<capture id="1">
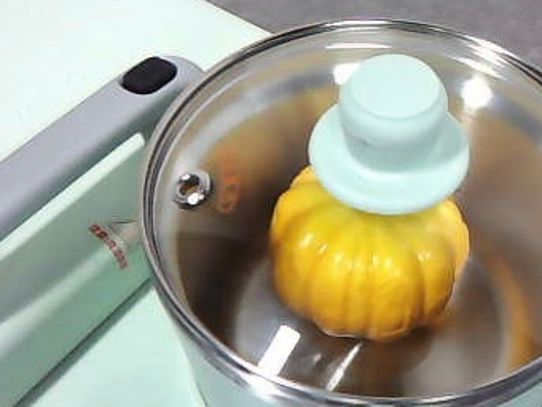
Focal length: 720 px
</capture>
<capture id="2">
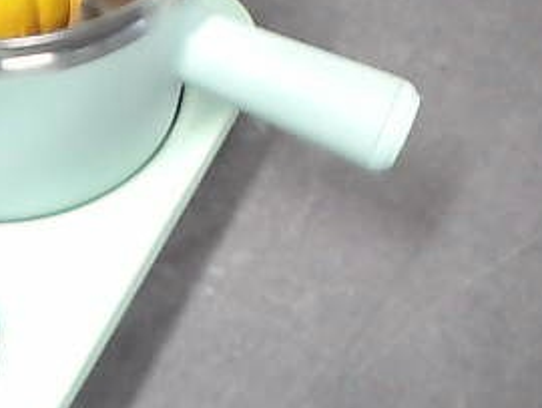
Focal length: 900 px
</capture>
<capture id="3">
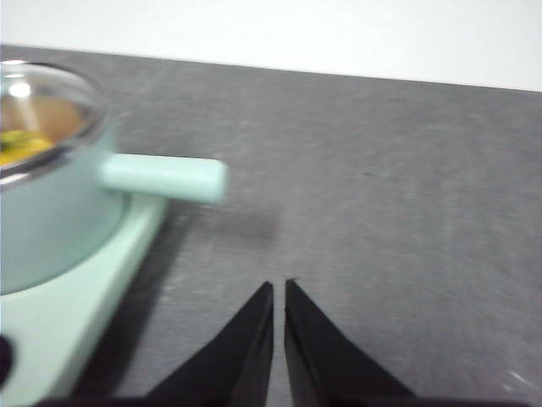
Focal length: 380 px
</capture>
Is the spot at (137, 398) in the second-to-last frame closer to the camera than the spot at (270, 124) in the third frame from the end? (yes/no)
No.
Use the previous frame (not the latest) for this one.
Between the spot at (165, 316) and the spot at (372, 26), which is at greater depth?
The spot at (372, 26).
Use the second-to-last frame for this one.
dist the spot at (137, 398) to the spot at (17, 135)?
12.7 centimetres.
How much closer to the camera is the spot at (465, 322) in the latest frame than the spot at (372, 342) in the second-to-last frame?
7.9 centimetres.
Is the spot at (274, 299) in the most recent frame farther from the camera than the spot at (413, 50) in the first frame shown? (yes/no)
Yes.
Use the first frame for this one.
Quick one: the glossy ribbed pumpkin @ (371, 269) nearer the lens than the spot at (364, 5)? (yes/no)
Yes.
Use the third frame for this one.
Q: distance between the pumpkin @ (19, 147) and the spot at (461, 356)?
37.2 centimetres.
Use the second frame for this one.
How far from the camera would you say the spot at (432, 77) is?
48.8 centimetres.
